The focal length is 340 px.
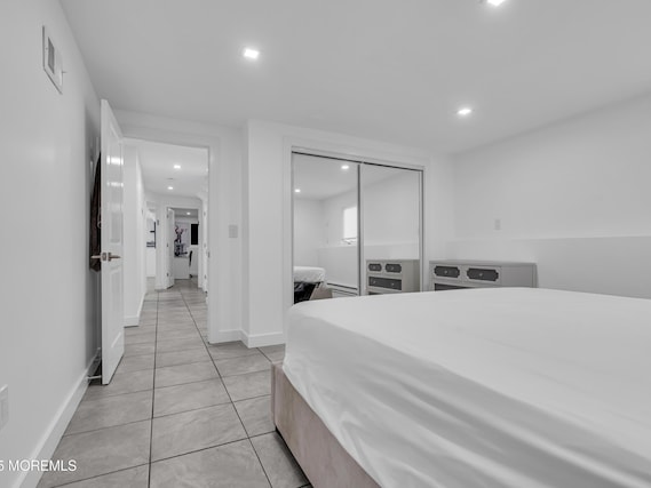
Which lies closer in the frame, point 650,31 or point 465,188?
point 650,31

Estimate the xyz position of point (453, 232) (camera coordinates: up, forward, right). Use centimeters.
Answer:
(16, 465, 176)

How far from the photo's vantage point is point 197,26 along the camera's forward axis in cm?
202

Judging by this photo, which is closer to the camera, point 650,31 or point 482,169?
point 650,31

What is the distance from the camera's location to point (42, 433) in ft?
5.07

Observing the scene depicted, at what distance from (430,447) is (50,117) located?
2171 mm

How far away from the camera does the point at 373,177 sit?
416 centimetres

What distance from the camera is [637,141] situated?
285 cm

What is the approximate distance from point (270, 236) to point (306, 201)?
0.63 metres

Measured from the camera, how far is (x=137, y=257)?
16.9 ft

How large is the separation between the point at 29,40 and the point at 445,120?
3184 millimetres

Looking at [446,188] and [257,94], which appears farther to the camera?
[446,188]

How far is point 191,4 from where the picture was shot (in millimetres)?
1834

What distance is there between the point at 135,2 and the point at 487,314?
2.31 m

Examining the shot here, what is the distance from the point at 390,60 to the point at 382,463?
2382 millimetres

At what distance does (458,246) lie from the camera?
175 inches

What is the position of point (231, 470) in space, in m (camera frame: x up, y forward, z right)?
(-0.98, 1.47, -0.40)

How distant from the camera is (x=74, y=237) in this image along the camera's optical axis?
2.17m

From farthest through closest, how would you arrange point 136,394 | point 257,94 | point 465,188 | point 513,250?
point 465,188, point 513,250, point 257,94, point 136,394

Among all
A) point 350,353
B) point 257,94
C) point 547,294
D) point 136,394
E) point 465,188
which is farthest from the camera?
point 465,188

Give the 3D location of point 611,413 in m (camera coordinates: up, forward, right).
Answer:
(-0.26, 0.52, 0.44)

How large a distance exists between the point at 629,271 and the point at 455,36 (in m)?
2.37

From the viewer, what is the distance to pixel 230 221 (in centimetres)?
361
